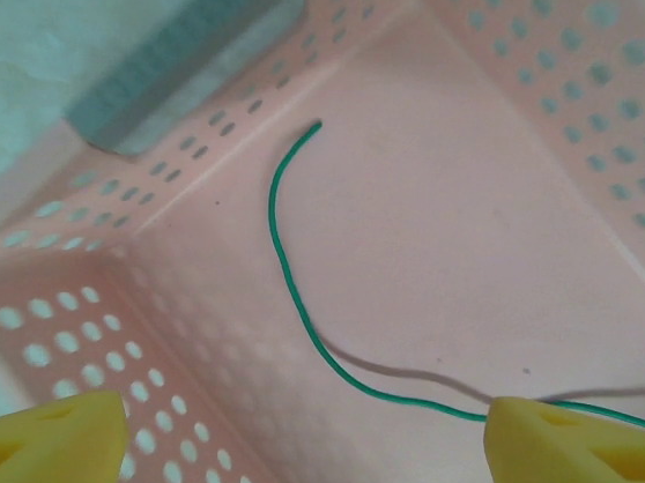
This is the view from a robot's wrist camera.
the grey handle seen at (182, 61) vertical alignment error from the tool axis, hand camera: up by 6.4 cm
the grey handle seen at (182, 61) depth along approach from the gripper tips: 6.8 cm
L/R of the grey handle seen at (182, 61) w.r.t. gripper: left
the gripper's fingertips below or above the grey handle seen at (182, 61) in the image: below
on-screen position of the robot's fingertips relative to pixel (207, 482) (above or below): above
